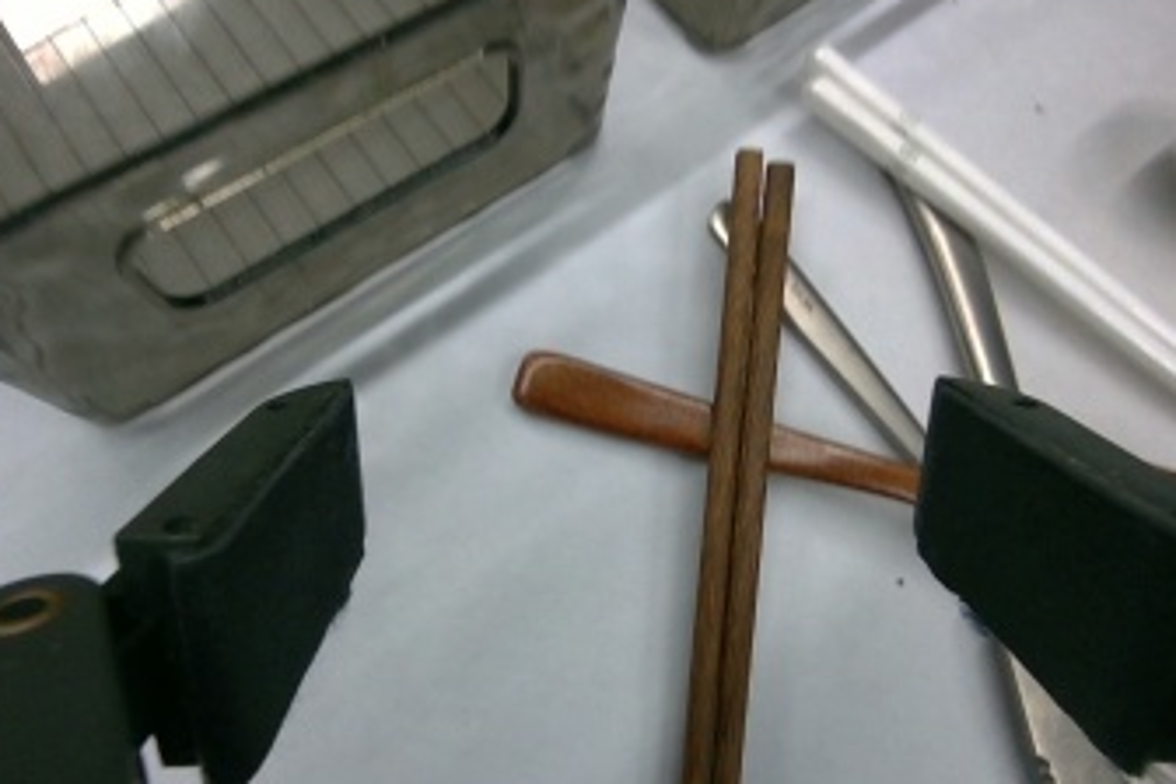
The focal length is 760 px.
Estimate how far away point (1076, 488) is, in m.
0.074
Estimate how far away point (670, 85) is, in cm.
22.0
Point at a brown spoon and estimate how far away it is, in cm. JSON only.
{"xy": [568, 390], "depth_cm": 18.4}
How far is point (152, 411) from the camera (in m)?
0.180
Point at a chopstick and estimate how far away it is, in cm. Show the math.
Location: (757, 232)
Edge pixels: (707, 467), (763, 472)
Apparent size = √((763 − 707)² + (472 − 467)²) = 56 px
Physical size ≈ 1.3 cm
Depth = focal length × physical size ÷ apparent size = 760 × 1.3 ÷ 56 = 17.6 cm
